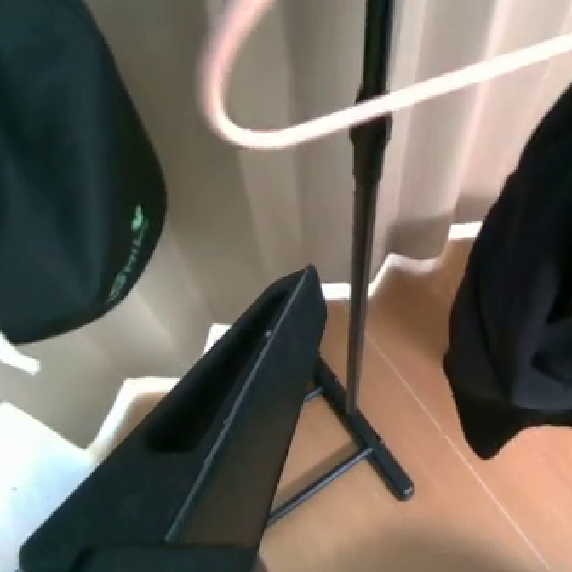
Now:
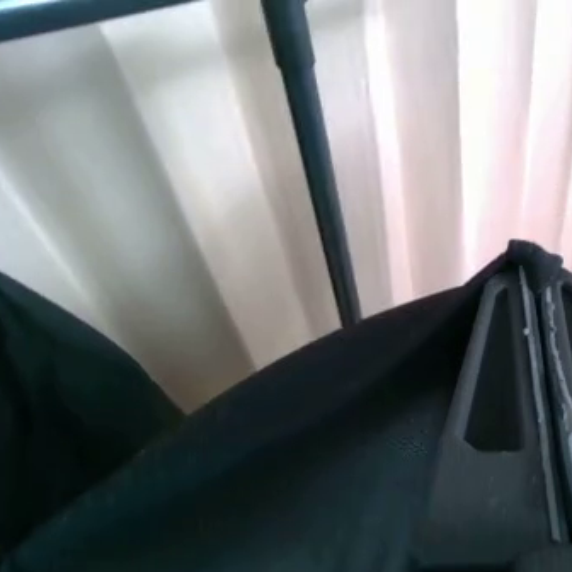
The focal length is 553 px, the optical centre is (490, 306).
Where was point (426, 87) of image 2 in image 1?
out of view
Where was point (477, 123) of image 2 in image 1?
out of view
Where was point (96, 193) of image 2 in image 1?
out of view
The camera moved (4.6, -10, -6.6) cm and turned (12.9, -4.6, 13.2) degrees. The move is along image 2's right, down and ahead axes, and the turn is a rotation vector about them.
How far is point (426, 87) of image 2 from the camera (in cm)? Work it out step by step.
In image 1: out of view, so can't triangulate
Estimated depth: about 67.8 cm
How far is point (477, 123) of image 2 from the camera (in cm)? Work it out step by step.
In image 1: out of view, so can't triangulate
Estimated depth: about 77.1 cm
